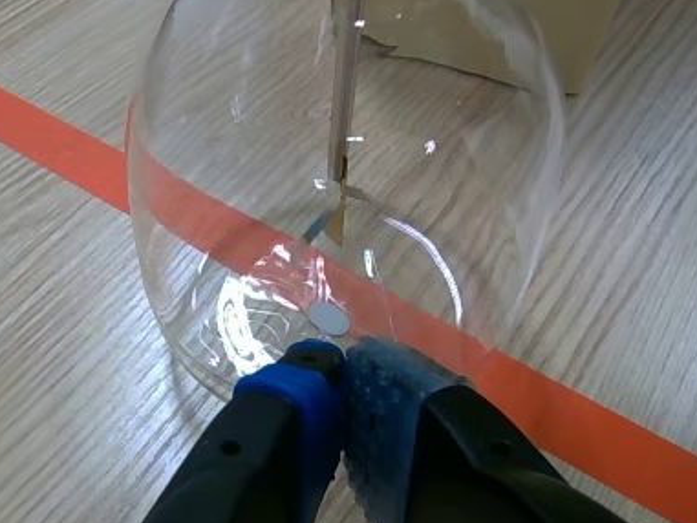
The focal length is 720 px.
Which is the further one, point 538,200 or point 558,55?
point 558,55

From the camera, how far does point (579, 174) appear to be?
0.788 feet

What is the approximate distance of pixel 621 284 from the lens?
0.211 m

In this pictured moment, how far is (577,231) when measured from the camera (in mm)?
224

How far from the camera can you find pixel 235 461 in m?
0.086

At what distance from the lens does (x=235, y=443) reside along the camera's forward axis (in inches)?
3.57

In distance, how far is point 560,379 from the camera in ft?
0.622

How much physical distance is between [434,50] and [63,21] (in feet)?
0.475

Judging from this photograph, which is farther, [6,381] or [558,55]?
[558,55]

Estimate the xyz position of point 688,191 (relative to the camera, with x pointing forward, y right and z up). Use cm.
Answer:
(23.7, 10.6, 2.1)

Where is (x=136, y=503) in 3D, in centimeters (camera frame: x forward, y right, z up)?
(16.1, -5.0, -5.7)

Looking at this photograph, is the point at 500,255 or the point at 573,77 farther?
the point at 573,77

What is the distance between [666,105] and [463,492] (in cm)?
21.5

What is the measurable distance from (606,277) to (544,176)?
0.134ft

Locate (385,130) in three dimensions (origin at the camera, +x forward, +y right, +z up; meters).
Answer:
(0.249, 0.012, 0.043)

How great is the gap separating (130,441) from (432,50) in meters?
0.180

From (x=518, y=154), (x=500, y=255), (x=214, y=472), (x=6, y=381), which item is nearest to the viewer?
(x=214, y=472)

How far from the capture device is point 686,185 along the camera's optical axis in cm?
23.8

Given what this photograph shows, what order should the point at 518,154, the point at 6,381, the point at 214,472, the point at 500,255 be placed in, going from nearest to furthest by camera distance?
the point at 214,472
the point at 6,381
the point at 500,255
the point at 518,154

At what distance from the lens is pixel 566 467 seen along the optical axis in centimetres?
17.3

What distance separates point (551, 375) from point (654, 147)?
10.1 centimetres

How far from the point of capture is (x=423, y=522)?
0.330 ft

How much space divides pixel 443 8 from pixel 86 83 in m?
0.129
